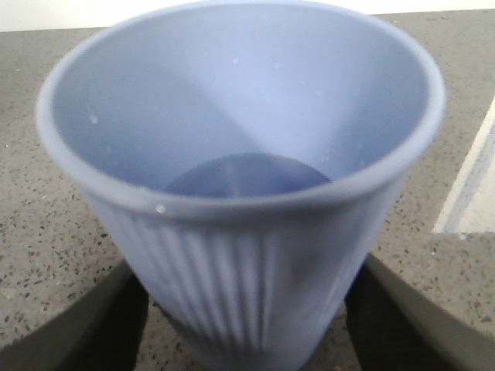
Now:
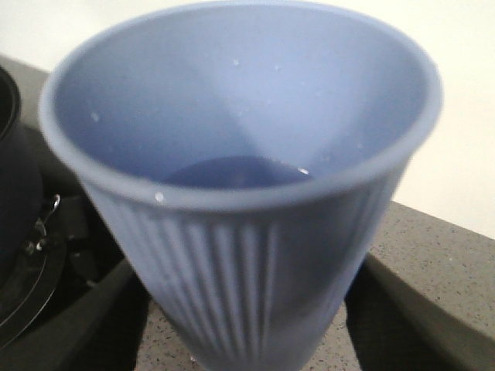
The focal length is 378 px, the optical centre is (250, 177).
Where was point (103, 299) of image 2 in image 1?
on the gripper
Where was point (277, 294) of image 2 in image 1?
moved
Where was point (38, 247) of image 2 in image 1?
out of view
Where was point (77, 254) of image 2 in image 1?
out of view
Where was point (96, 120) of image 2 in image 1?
moved
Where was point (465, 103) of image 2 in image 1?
out of view
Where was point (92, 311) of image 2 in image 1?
on the gripper
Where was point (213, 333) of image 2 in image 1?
moved
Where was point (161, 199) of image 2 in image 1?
moved
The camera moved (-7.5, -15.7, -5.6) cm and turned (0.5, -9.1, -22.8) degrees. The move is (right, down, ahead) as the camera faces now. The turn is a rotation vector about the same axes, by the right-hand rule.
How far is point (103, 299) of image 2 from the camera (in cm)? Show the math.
Match in image 1: it moves with the camera, so can't triangulate
Depth: about 8.7 cm
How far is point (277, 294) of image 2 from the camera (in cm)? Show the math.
Match in image 1: it moved, so can't triangulate
Depth: about 7.7 cm
